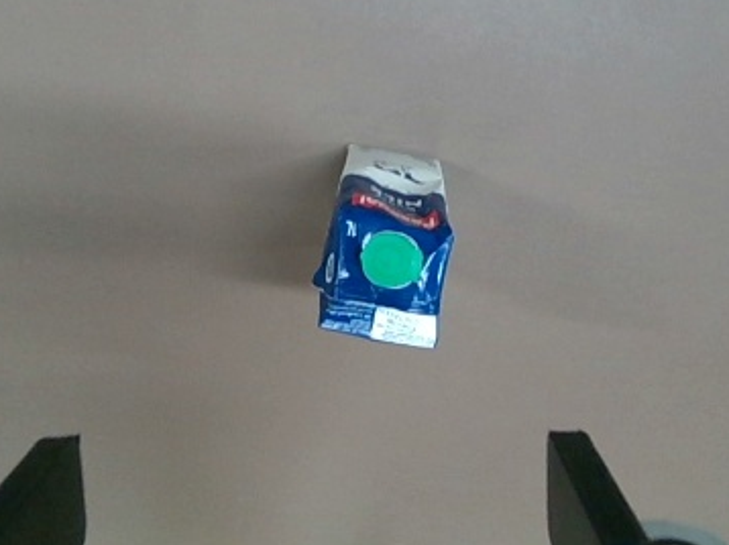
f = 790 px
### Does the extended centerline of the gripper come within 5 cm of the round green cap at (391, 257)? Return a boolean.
True

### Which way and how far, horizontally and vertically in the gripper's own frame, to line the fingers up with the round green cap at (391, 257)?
0.027 m to the right, then 0.027 m down.

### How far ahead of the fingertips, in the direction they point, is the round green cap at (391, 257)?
About 0.276 m.

